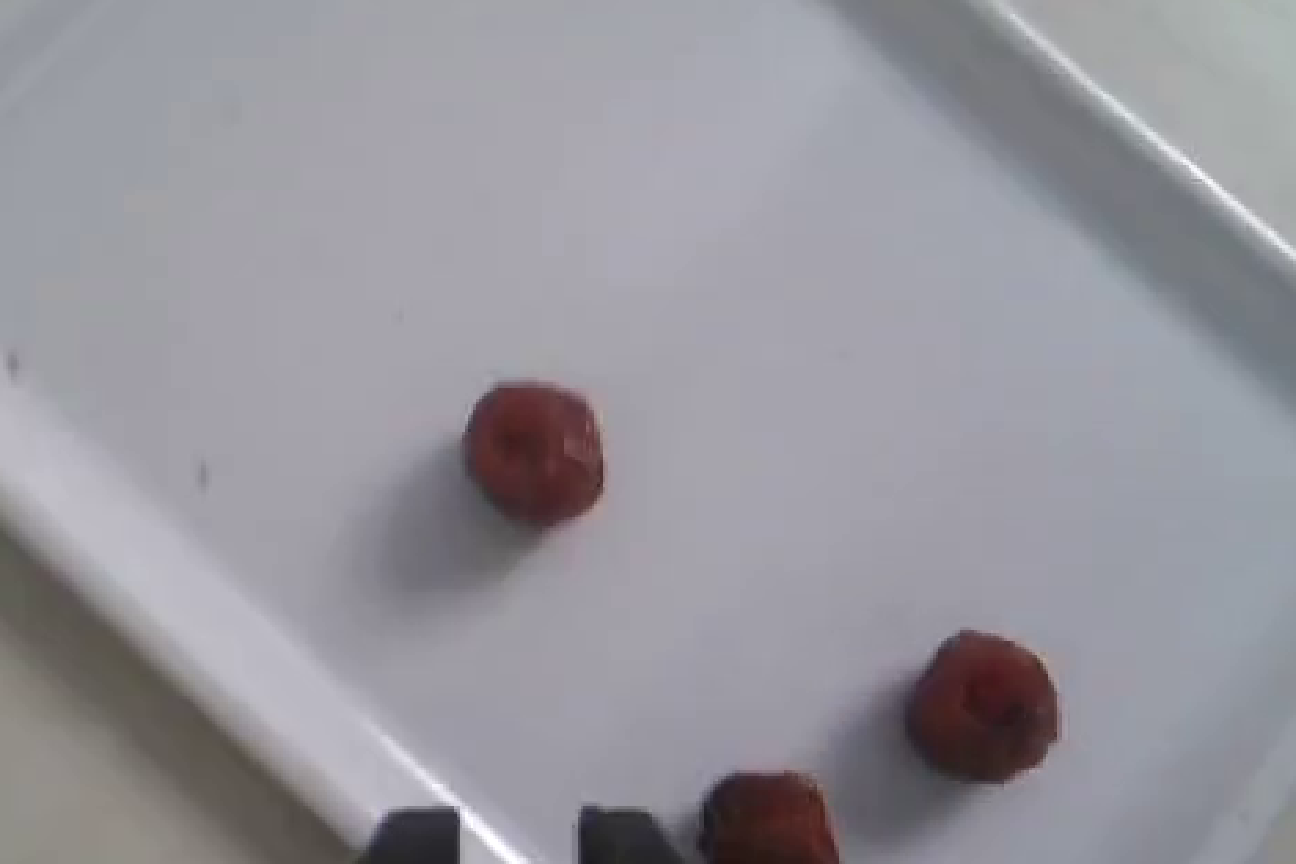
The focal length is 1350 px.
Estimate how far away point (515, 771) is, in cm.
24.0
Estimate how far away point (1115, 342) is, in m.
0.26
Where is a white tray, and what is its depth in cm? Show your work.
Pixel: (185, 251)
Edge pixels: (314, 802), (990, 1)
Size in pixels = √((990 - 314)² + (802 - 1)²) = 1048 px
Actual size ≈ 20.1 cm
Distance = focal length · actual size / size in pixels = 1350 · 20.1 / 1048 = 25.9 cm
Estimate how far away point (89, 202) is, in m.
0.25
